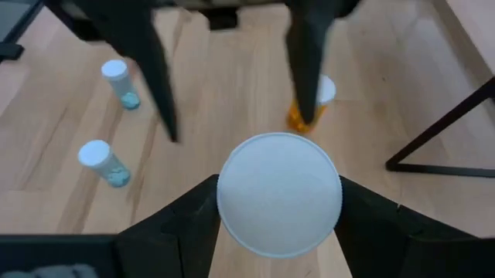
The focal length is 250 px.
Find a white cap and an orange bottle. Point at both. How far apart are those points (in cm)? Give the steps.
White cap: pixel (279, 192), depth ≈ 9.0 cm
Orange bottle: pixel (327, 89), depth ≈ 27.4 cm
Gap in the image plane ≈ 10.6 cm
Depth gap = 27.4 - 9.0 = 18.4 cm
Distance = √(gap in the image plane² + depth gap²) = √(10.6² + 18.4²) = 21.2 cm
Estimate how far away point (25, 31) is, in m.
0.376
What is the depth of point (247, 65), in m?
0.375
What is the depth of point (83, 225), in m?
0.246
